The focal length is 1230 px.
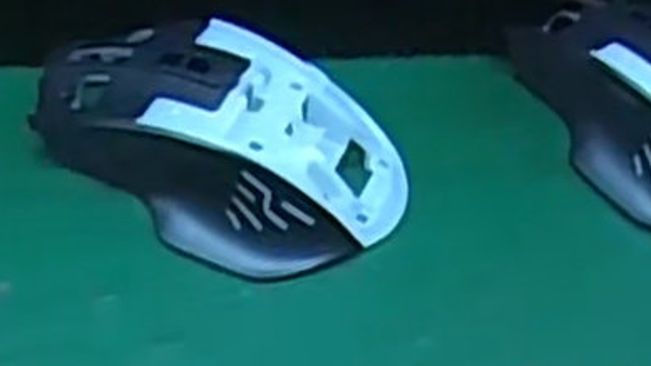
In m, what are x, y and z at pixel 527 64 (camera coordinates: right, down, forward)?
(0.069, -0.041, 0.417)

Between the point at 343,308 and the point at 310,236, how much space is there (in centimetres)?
2.4

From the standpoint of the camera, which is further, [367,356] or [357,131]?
[357,131]

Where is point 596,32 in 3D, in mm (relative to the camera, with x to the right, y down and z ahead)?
(91, -50, 407)

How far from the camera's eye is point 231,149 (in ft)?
1.165

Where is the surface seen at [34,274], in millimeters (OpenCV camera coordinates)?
(-83, 26, 355)

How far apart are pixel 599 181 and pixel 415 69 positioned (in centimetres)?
7.5

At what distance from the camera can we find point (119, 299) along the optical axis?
35.4 cm

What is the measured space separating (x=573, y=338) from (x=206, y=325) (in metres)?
0.108

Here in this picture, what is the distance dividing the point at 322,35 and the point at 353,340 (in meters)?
0.220

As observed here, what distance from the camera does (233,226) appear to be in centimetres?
36.5

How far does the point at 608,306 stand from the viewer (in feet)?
1.227

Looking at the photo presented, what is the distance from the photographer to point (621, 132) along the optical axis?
39.9 centimetres

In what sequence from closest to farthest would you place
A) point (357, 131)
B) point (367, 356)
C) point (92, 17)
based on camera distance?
1. point (367, 356)
2. point (357, 131)
3. point (92, 17)

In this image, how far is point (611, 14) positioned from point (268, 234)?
0.145 metres

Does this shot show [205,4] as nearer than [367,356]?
No

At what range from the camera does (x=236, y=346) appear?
349 mm

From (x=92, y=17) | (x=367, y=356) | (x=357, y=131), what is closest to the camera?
(x=367, y=356)

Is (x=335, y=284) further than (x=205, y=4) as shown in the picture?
No

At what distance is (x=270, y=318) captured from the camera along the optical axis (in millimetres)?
356

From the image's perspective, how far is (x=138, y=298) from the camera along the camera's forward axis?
356 mm

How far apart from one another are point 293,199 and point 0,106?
103mm

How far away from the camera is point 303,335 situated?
1.157ft
